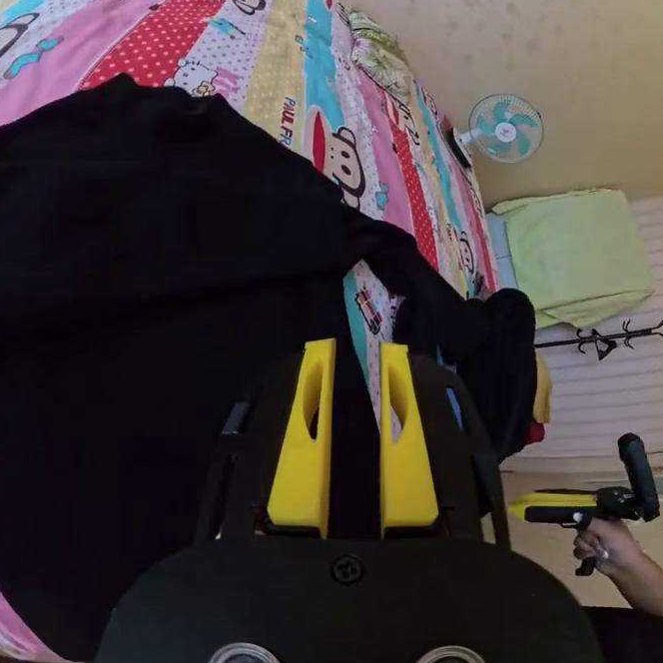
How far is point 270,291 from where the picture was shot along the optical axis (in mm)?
302

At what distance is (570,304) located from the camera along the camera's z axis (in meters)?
1.585

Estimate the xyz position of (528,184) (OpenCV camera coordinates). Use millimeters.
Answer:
(1375, -1093, 1548)

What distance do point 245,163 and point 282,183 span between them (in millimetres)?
56

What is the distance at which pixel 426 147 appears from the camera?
873 mm

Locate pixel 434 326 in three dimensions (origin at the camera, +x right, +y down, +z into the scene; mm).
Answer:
(180, -11, 470)

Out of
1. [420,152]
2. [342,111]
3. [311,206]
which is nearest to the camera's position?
[311,206]

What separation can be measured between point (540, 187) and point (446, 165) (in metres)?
1.225

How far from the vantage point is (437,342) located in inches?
18.60

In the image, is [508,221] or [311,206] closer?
[311,206]

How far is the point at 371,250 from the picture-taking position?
0.451 metres

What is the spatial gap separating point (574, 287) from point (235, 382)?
227.5 centimetres

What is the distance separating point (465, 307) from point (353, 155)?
373mm

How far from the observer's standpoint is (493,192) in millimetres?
1719

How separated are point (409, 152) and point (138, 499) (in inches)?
37.91

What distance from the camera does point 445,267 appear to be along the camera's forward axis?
0.727 m

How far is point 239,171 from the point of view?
28.9 centimetres

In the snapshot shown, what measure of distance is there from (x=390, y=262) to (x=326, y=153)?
0.743 feet

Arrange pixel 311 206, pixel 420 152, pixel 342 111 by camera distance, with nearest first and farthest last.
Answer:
pixel 311 206 < pixel 342 111 < pixel 420 152

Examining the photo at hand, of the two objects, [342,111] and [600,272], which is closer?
[342,111]

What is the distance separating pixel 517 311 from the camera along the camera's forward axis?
434mm

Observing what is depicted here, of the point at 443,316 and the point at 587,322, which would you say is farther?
the point at 587,322

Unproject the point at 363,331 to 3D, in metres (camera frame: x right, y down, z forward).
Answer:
(0.050, -0.001, 0.436)
